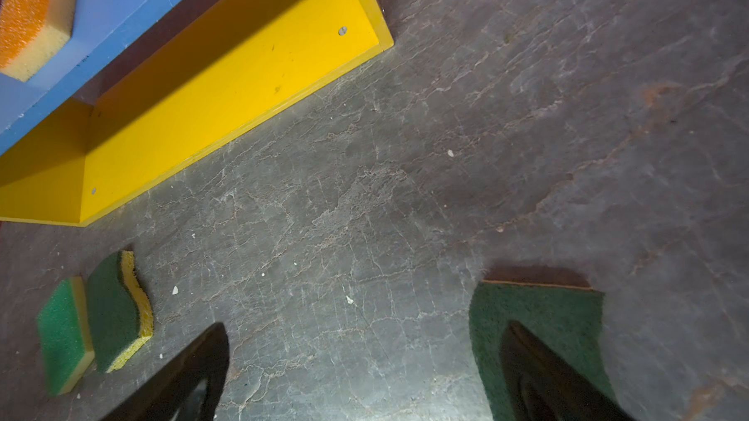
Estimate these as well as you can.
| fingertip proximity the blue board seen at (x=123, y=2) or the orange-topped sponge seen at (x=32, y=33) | The blue board |
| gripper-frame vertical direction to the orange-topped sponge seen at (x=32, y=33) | Up |
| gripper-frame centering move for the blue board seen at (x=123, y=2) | 163 mm left; 106 mm up |
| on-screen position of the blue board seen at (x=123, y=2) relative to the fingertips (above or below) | Above |
